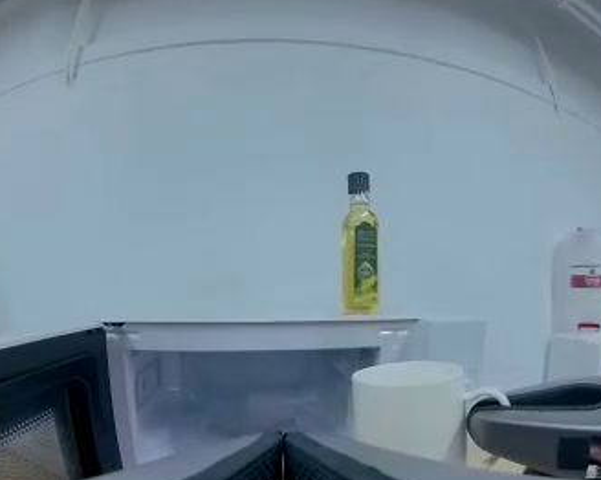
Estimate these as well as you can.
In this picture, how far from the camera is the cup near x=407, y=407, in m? 0.144m.
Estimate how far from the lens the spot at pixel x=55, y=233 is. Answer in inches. 35.2in.
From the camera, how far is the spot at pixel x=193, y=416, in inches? 15.5in.
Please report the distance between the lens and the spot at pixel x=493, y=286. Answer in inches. 42.0in.
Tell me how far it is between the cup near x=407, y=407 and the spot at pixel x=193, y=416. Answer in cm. 40.9cm.
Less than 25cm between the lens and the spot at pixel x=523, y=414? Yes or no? Yes.
